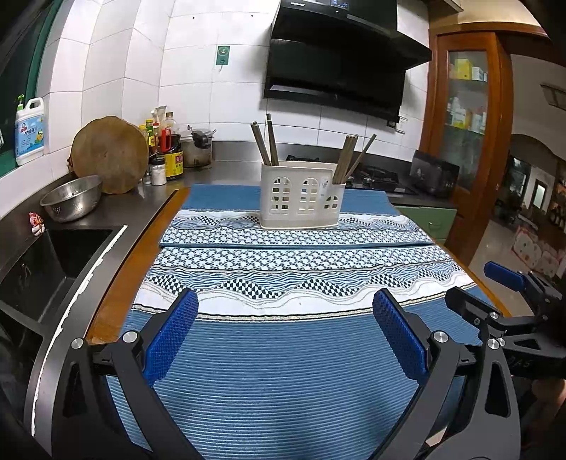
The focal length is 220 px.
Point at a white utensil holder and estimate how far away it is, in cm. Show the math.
Pixel: (299, 194)
Edge pixels: (260, 195), (343, 195)
Size in pixels = 343 - 260 = 83 px
True size ≈ 19.1 cm
Depth = focal length × true size / size in pixels = 220 × 19.1 / 83 = 50.6 cm
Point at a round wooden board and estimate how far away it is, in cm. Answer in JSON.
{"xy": [110, 147], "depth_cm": 56.2}
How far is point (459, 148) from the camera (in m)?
1.070
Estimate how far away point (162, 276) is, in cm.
31.9
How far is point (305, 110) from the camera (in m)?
1.159
